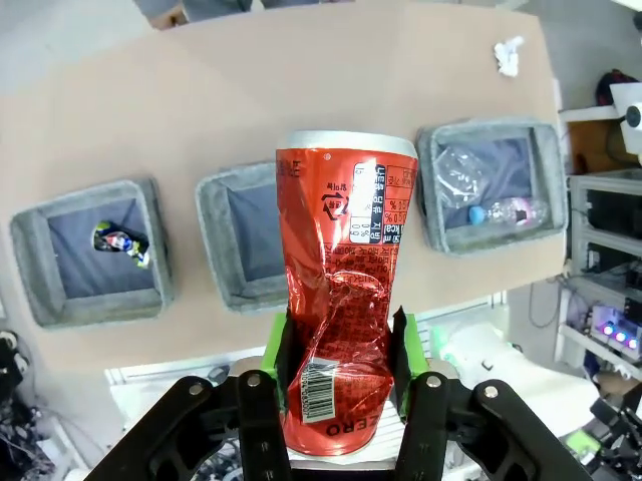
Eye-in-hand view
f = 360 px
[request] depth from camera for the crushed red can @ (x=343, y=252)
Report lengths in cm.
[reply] The crushed red can @ (x=343, y=252) lies at roughly 11.3 cm from the camera.
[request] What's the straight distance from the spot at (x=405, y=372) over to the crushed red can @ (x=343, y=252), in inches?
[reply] In the real scene, the spot at (x=405, y=372) and the crushed red can @ (x=343, y=252) are separated by 1.8 in, point to point.
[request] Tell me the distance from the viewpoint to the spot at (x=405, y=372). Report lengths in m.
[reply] The z-distance from the camera to the spot at (x=405, y=372) is 0.116 m.
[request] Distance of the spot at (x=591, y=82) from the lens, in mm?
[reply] Seen from the camera, the spot at (x=591, y=82) lies at a depth of 1601 mm.
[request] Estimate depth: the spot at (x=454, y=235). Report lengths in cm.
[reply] Looking through the camera, the spot at (x=454, y=235) is about 65.2 cm away.
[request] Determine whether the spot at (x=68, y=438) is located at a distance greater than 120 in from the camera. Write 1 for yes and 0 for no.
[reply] 0
